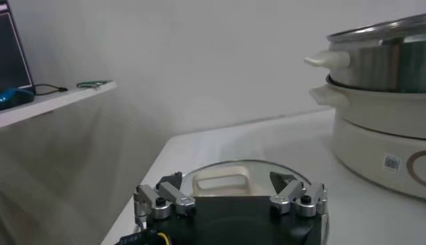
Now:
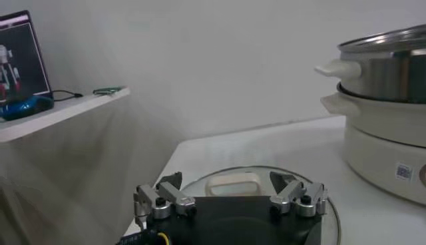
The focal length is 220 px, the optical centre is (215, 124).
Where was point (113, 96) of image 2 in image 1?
[98, 89]
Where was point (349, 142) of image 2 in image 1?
[339, 134]
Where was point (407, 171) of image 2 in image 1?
[394, 162]
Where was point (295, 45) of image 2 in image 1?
[286, 38]
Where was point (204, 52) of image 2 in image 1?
[193, 45]
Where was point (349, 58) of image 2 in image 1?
[338, 48]
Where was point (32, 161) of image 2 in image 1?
[16, 158]
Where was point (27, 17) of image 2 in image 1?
[6, 7]
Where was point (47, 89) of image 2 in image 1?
[29, 83]
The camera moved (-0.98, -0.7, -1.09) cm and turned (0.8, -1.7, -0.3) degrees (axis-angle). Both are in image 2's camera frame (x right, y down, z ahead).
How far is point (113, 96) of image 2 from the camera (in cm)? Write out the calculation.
Match in image 1: (98, 89)
Lens distortion: small
With the camera's turn undone = (98, 89) rotated by (-0.8, 1.7, 0.3) degrees = (107, 92)
Parallax in x = 107 - 113 = -6 px, too small to triangulate
Depth ≈ 52.8 cm
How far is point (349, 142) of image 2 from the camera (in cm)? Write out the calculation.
Match in image 1: (339, 134)
Lens distortion: small
With the camera's turn undone = (339, 134) rotated by (-0.8, 1.7, 0.3) degrees = (348, 138)
Parallax in y = 138 - 142 = -4 px, too small to triangulate
Depth ≈ 37.9 cm
